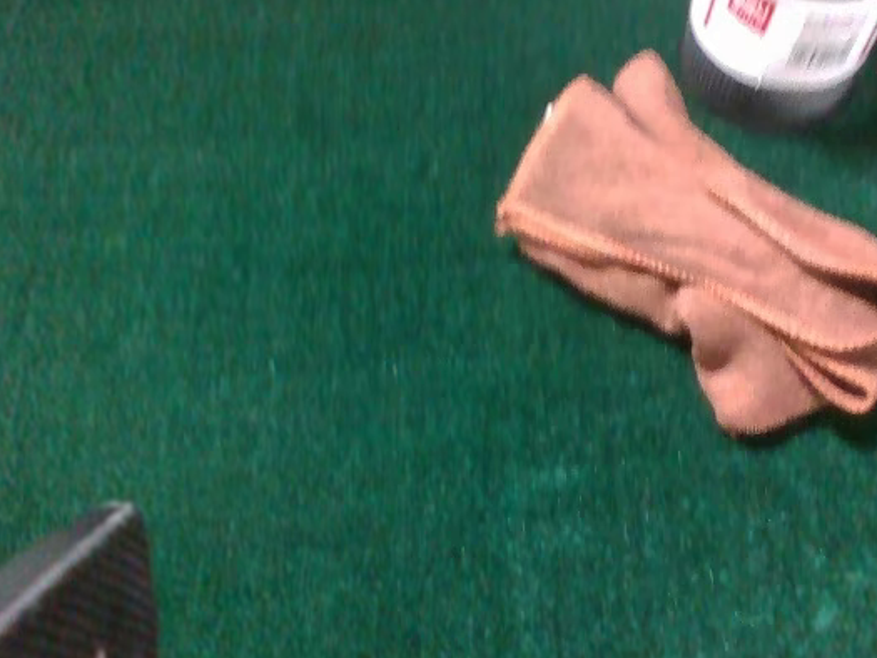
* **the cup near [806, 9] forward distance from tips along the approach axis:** 295 millimetres
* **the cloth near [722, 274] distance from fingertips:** 258 millimetres
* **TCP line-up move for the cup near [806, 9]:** Right: 108 millimetres and up: 34 millimetres
